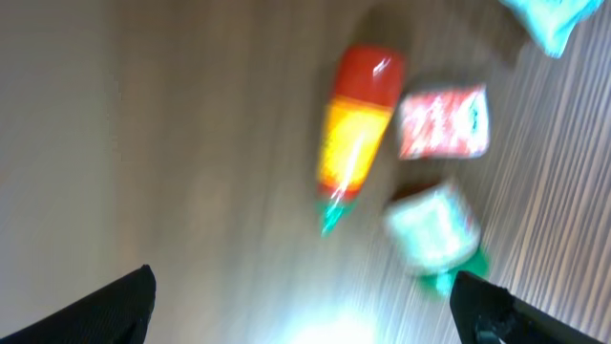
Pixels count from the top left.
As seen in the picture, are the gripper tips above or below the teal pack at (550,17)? below
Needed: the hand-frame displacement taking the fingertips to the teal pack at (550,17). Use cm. right: 19.0 cm, up: 8.1 cm and forward: 19.5 cm
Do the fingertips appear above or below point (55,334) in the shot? above
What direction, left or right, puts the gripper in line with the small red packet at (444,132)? right
